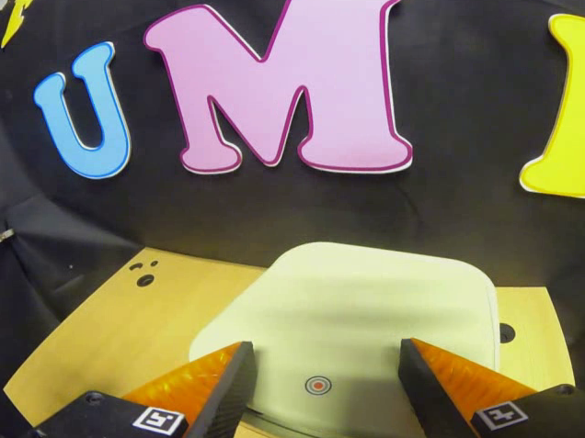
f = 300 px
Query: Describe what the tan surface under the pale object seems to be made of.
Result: It seems to be made of light-coloured wood or a wood-look board.
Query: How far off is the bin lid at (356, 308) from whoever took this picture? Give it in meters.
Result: 0.193 metres
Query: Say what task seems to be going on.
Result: Reaching for the pale rounded object
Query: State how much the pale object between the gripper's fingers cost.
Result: Can't tell from the photo
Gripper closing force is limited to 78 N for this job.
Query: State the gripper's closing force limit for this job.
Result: 78 N
